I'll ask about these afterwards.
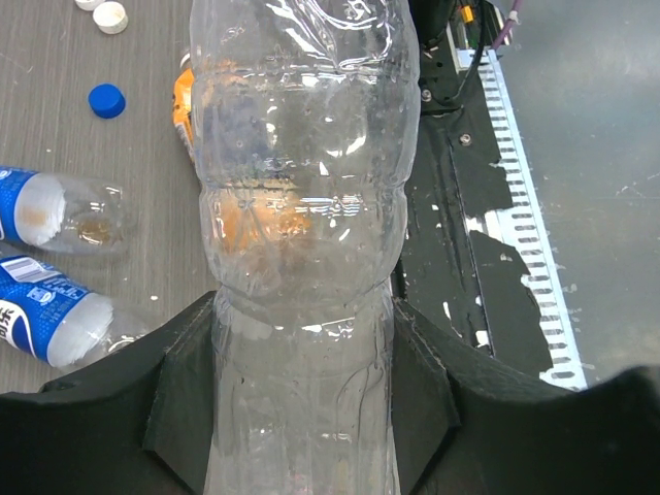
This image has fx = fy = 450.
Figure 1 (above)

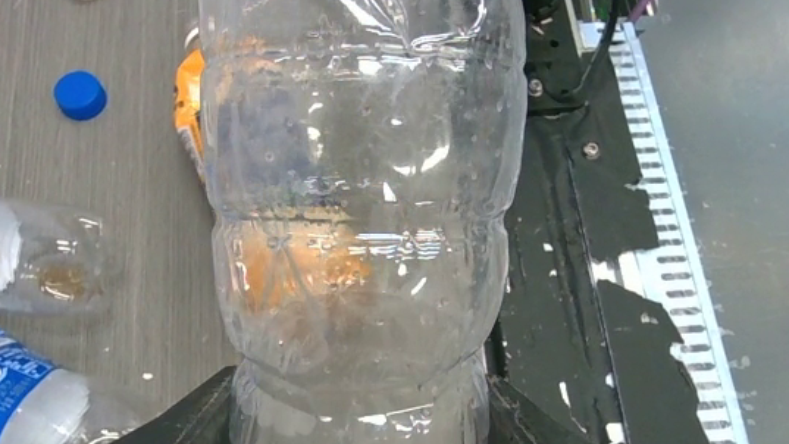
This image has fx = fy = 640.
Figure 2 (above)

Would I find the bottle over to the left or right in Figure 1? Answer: left
